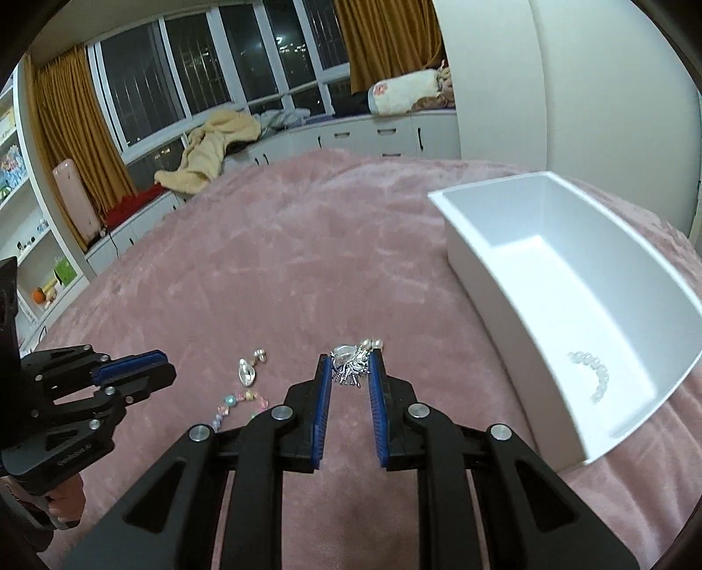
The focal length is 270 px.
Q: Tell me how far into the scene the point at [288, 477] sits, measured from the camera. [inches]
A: 7
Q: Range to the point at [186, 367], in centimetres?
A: 29
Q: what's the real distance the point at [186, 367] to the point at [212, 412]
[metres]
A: 0.08
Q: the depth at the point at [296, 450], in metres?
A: 0.07
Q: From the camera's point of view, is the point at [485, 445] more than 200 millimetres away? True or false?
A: False
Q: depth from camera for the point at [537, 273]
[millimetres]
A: 272
